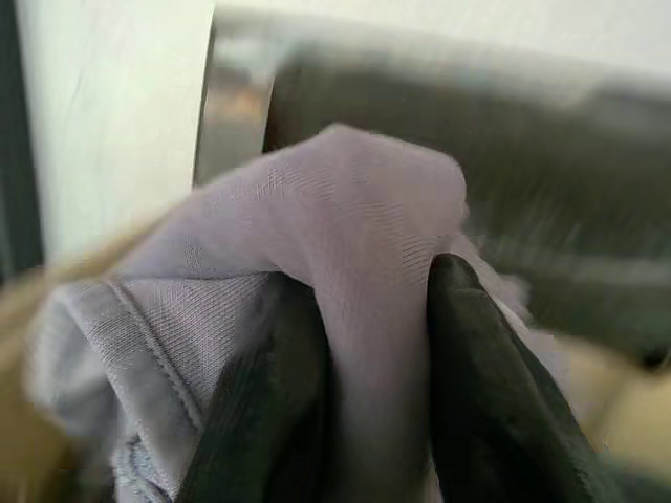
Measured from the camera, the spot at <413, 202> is 72 mm away.
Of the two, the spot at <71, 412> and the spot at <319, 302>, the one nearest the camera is the spot at <319, 302>.
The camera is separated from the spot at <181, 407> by 78 mm.
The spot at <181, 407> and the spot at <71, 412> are 33 mm apart.
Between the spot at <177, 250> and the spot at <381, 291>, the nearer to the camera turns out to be the spot at <381, 291>.
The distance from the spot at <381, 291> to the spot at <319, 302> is 11 mm.
